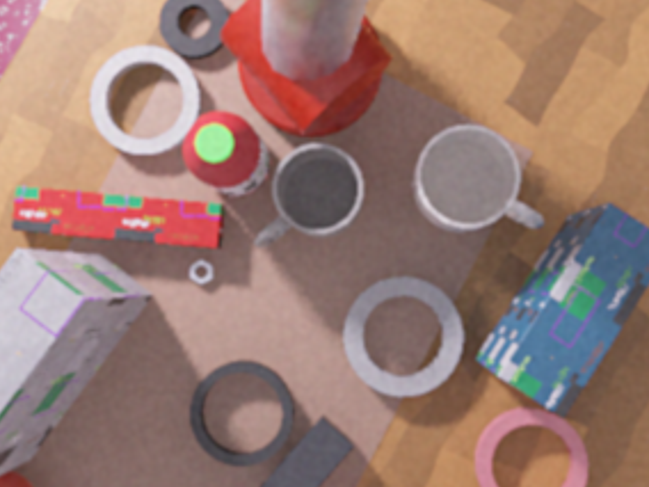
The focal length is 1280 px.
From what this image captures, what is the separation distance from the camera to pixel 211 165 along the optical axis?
108.0cm

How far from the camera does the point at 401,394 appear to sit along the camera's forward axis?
1193 mm

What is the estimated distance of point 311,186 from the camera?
122.1 centimetres

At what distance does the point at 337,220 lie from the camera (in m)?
1.22

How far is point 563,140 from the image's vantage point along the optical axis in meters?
1.22

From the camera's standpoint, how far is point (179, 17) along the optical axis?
4.018 ft

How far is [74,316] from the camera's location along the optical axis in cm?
94.0

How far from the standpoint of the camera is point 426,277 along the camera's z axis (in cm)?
121.9

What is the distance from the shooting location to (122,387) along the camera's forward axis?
1.23 meters
